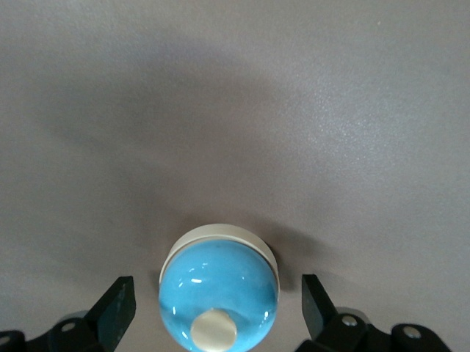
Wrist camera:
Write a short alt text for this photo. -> A shiny rounded object sits on a plain grey surface between two black gripper fingers.
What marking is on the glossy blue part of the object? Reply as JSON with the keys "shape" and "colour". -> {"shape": "circle", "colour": "cream"}
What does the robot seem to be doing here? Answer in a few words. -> Reaching to grasp an object
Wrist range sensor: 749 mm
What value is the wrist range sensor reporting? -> The wrist range sensor is reporting 749 mm.
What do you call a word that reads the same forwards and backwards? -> A word that reads the same both ways is called a palindrome.
